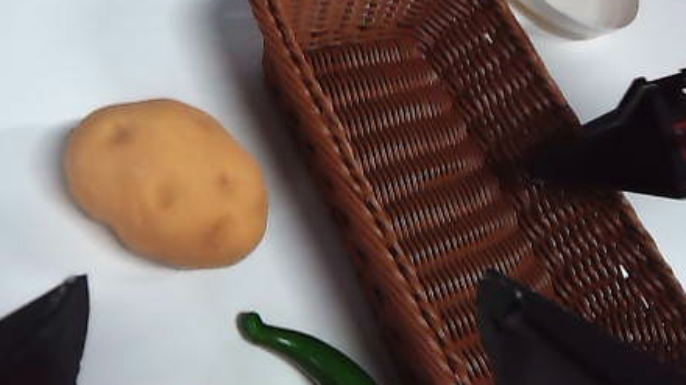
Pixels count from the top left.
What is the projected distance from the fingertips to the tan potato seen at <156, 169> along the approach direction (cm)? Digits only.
15.7

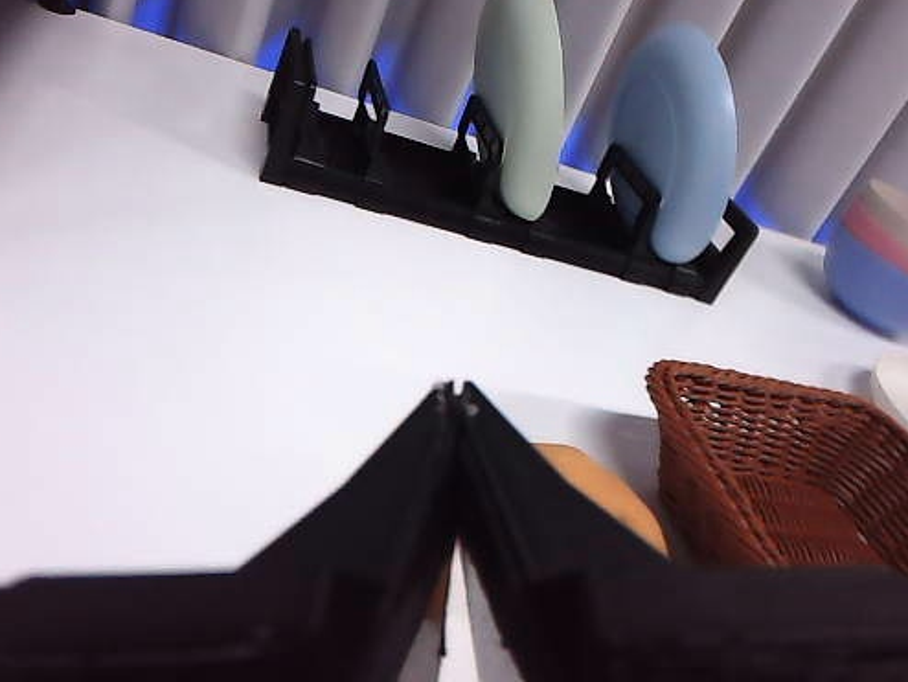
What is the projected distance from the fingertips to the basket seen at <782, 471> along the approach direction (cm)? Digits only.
30.3

